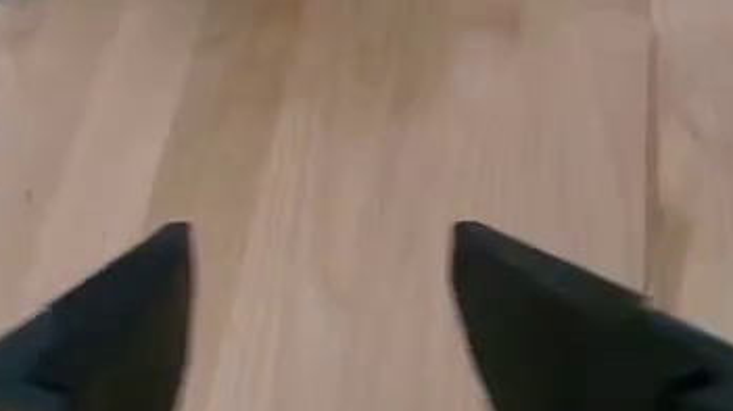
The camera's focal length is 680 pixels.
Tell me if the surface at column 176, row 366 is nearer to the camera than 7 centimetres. No
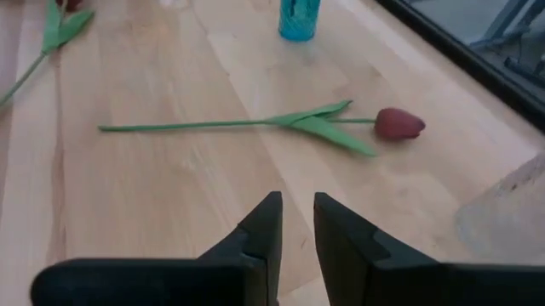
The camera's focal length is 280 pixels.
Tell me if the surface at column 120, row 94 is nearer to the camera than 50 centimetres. Yes
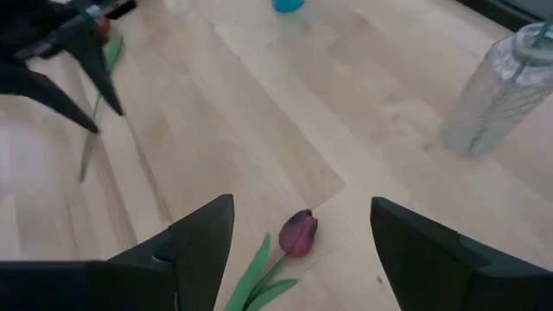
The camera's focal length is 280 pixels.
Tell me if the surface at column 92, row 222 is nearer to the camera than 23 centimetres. No
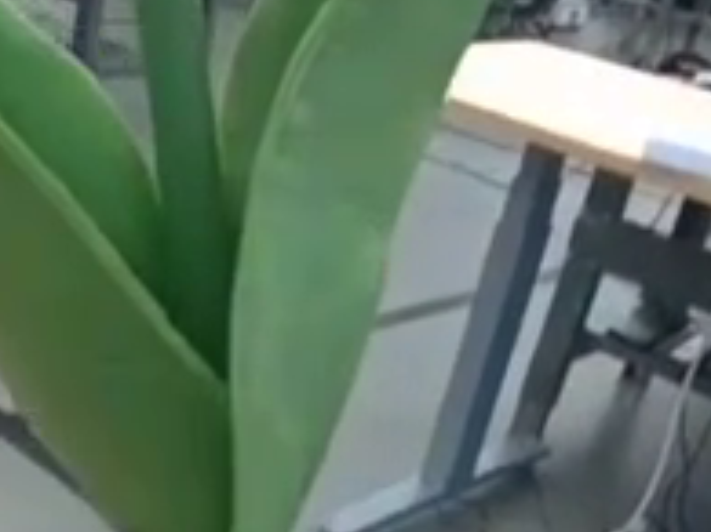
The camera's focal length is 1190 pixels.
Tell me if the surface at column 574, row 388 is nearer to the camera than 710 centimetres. Yes
